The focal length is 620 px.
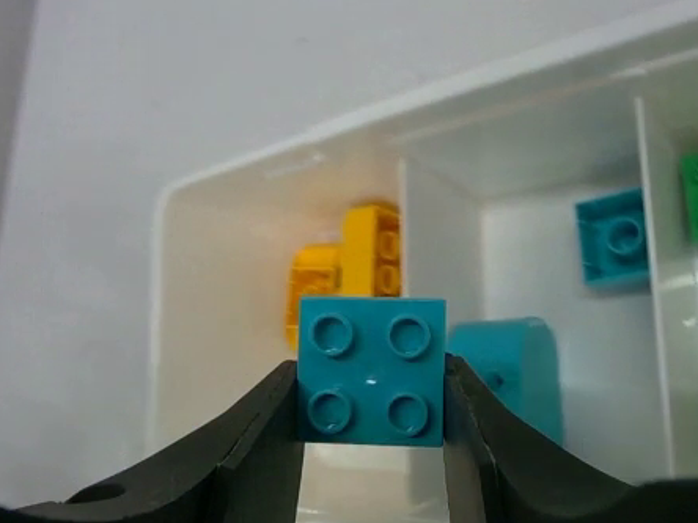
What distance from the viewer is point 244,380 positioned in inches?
11.96

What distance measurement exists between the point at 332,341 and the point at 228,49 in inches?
13.59

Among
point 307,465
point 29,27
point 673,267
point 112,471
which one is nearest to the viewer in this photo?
point 673,267

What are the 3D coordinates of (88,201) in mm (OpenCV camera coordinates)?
(-212, -48, 527)

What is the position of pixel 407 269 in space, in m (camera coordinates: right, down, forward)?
(0.022, 0.003, 0.225)

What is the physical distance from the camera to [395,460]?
0.963 feet

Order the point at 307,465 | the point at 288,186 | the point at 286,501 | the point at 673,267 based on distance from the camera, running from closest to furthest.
the point at 286,501 < the point at 673,267 < the point at 288,186 < the point at 307,465

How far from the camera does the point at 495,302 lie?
10.46 inches

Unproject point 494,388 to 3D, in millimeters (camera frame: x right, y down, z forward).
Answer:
(52, 45, 217)

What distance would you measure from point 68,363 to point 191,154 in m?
0.207

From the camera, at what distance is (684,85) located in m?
0.173

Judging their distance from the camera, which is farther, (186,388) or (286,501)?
(186,388)

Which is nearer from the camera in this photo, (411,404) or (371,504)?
(411,404)

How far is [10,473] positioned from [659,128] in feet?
1.910

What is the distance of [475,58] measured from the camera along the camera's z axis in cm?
29.9

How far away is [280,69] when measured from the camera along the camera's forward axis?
39.2 cm

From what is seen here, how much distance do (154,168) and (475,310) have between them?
0.977ft

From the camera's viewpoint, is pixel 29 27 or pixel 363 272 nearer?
pixel 363 272

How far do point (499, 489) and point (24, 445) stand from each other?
0.572m

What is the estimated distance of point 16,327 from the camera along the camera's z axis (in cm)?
58.3

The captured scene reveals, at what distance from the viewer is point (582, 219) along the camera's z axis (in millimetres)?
225

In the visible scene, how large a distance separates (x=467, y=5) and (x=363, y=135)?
0.130 m

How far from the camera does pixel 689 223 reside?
205 mm
